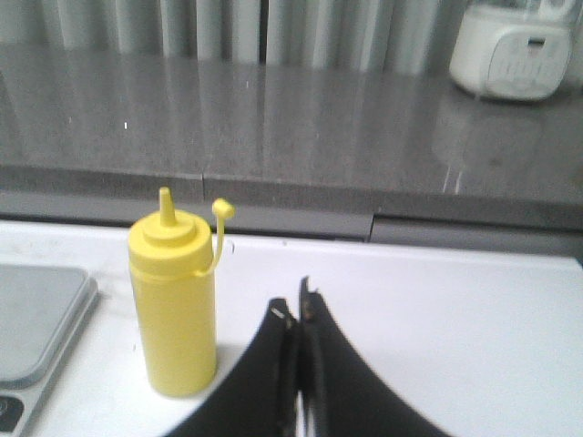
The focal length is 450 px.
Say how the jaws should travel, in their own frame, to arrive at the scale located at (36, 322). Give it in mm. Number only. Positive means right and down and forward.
(-233, 170, 248)

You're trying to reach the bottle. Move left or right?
left

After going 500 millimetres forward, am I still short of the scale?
no

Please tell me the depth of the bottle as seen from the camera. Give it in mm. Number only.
333

